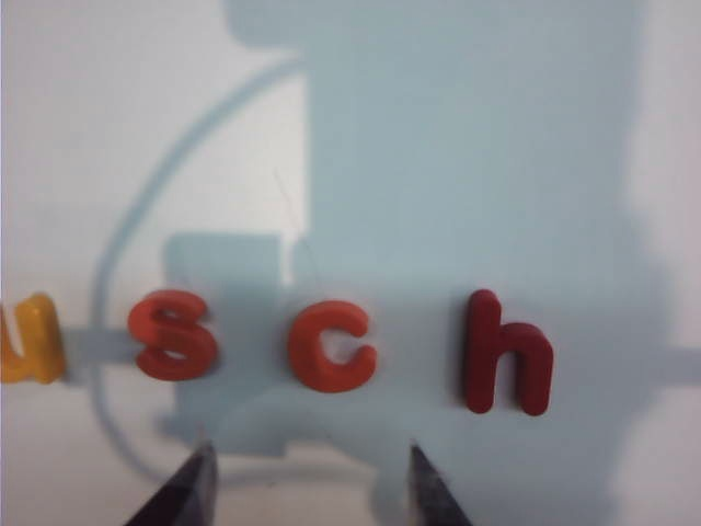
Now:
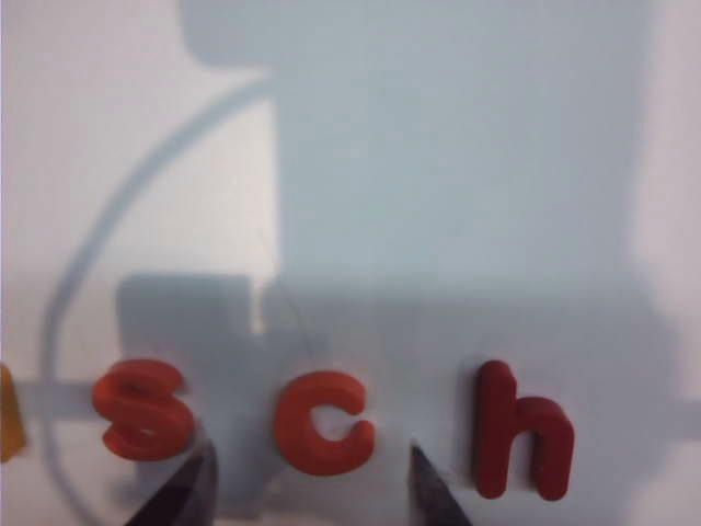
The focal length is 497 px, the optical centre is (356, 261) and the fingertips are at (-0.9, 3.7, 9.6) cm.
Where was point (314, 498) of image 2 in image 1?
[324, 415]
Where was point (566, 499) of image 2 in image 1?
[548, 415]
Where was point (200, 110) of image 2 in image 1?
[238, 82]
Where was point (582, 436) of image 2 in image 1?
[561, 356]
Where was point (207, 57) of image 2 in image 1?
[248, 39]
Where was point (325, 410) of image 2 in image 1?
[332, 333]
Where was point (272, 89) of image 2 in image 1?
[301, 66]
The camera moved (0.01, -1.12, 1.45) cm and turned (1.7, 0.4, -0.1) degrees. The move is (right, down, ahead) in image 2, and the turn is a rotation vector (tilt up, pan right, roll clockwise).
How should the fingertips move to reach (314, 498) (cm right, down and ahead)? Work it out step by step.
Same point in image 1: (324, 415)
Lens distortion: small
Corrected for the turn = (324, 415) rotated by (-1.7, -0.4, 0.1) degrees = (320, 431)
Disparity in y = 431 - 498 = -67 px
Pixels from centre = 431 - 261 = 170 px
Depth = (focal length * move down - pixels from centre * move ahead) / disparity = (497 * (-1.12) - 170 * 1.45) / (-67) = (-556.64 - 246.5) / (-67) = -803.14 / (-67) = 12.0 cm
Right of the camera = (x - centre x) * depth / focal length = (314 - 356) * 12.0 / 497 = -1.0 cm
Down from the camera = (y - centre y) * depth / focal length = (498 - 261) * 12.0 / 497 = 5.7 cm
Offset = (right, down, depth) - fingertips = (-1.0, 5.7, 12.0) - (-0.9, 3.7, 9.6) = (-0.1, 2.0, 2.4) cm
If I closed now, would that point be between the fingertips? no
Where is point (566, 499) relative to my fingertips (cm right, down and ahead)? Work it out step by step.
Same point in image 1: (548, 415)
Lens distortion: small
Corrected for the turn = (548, 415) rotated by (-1.7, -0.4, 0.1) degrees = (546, 431)
Disparity in y = 431 - 499 = -68 px
Pixels from centre = 431 - 261 = 170 px
Depth = (focal length * move down - pixels from centre * move ahead) / disparity = (497 * (-1.12) - 170 * 1.45) / (-68) = (-556.64 - 246.5) / (-68) = -803.14 / (-68) = 11.8 cm
Right of the camera = (x - centre x) * depth / focal length = (566 - 356) * 11.8 / 497 = 5.0 cm
Down from the camera = (y - centre y) * depth / focal length = (499 - 261) * 11.8 / 497 = 5.7 cm
Offset = (right, down, depth) - fingertips = (5.0, 5.7, 11.8) - (-0.9, 3.7, 9.6) = (5.9, 2.0, 2.2) cm
If I closed now, would that point be between the fingertips? no
